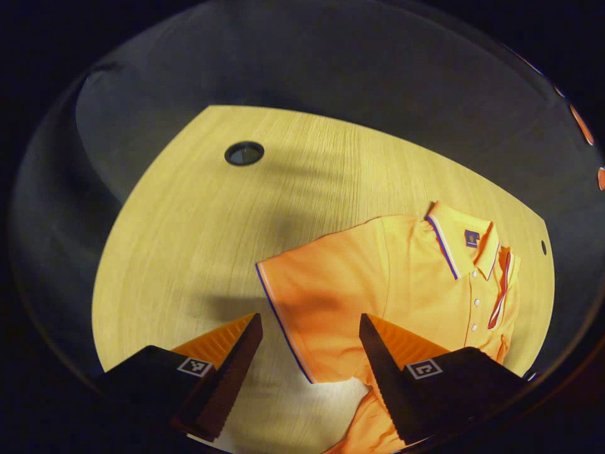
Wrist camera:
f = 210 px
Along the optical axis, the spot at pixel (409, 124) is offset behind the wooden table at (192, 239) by 0.082 metres.
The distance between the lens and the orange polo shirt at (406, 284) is 0.200 metres.
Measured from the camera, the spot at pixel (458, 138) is 0.262 metres away.
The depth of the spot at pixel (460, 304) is 0.187 metres.
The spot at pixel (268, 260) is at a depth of 0.198 metres.
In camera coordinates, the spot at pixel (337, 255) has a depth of 0.207 metres.
